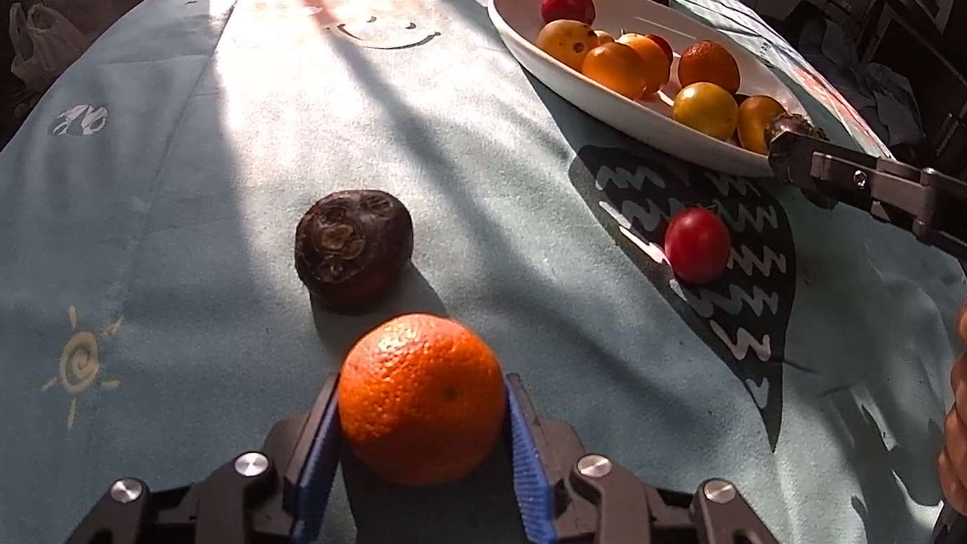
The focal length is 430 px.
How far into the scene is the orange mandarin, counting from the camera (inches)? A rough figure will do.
Approximately 4 in.
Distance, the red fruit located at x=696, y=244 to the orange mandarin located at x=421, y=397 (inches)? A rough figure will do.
Estimated: 5 in.
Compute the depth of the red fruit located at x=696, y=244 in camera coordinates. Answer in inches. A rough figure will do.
The depth is 6 in.
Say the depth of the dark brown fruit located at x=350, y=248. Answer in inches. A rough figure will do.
Looks like 5 in.
